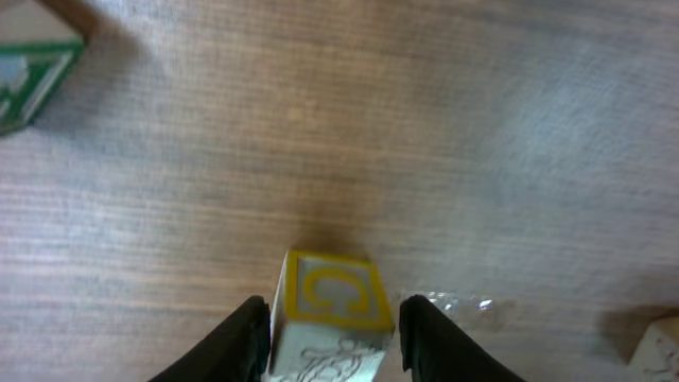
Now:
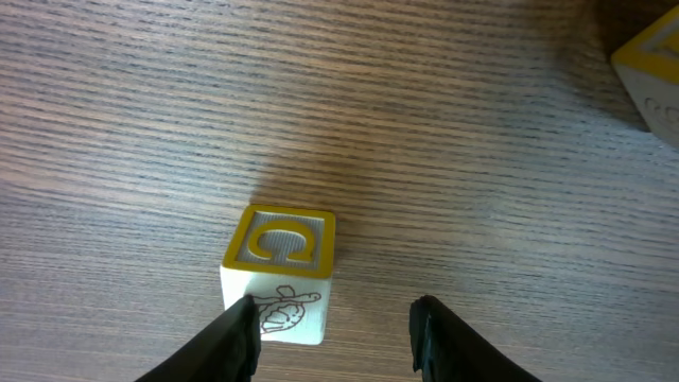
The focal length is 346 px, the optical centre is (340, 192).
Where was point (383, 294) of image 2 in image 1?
out of view
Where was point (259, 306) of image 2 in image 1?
on the gripper
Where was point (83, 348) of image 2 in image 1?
out of view
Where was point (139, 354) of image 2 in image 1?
out of view
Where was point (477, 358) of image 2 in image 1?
on the gripper
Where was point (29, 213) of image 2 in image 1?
out of view
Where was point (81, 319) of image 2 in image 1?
out of view
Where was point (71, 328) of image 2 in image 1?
out of view
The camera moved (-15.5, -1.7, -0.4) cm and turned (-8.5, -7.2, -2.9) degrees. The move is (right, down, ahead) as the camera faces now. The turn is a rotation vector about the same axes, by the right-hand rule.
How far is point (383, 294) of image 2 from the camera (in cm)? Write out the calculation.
Same point in image 1: out of view, so can't triangulate
Depth ≈ 13.8 cm
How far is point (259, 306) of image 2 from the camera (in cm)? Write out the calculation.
Same point in image 1: it moves with the camera, so can't triangulate
Depth ≈ 9.6 cm
